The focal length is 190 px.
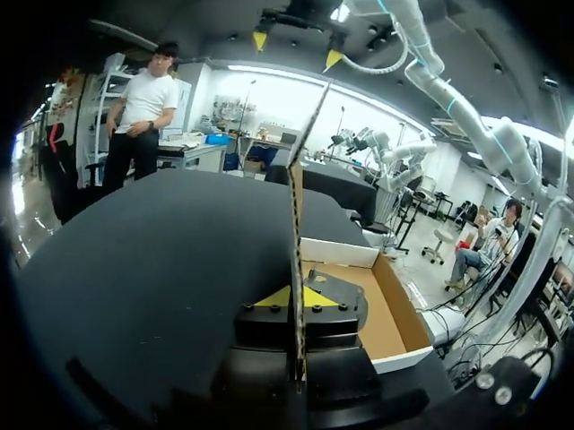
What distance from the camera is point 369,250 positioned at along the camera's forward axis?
0.303 m

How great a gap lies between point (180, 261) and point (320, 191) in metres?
1.030

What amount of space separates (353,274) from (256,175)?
3.724m

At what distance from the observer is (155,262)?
21.0cm

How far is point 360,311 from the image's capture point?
0.225m

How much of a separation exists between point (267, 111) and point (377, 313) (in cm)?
468.5

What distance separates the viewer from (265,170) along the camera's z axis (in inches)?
158.22

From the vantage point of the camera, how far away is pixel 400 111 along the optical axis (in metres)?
3.488

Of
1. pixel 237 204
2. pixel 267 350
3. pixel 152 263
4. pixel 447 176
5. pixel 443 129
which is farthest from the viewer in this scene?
pixel 447 176

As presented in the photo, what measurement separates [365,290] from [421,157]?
63.03 inches

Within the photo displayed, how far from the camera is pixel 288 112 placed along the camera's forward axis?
155.22 inches

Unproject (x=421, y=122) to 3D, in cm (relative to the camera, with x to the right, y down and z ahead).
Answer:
(321.8, -256.5, 357.0)

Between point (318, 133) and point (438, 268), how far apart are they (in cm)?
377.9

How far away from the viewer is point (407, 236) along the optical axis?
8.610 feet

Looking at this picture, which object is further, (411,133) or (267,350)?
(411,133)

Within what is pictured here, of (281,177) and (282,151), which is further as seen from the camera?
(282,151)

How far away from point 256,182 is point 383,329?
0.599 metres

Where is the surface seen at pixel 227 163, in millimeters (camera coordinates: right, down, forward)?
(-1465, -1248, 3722)

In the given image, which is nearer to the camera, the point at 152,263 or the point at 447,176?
the point at 152,263

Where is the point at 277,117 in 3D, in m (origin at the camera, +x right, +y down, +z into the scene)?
(-0.436, -2.479, 4.002)

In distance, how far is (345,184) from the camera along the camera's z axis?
1169 millimetres

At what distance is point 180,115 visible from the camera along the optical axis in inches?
121.17

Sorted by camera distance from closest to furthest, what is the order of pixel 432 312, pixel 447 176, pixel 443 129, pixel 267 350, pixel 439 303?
1. pixel 267 350
2. pixel 432 312
3. pixel 439 303
4. pixel 443 129
5. pixel 447 176
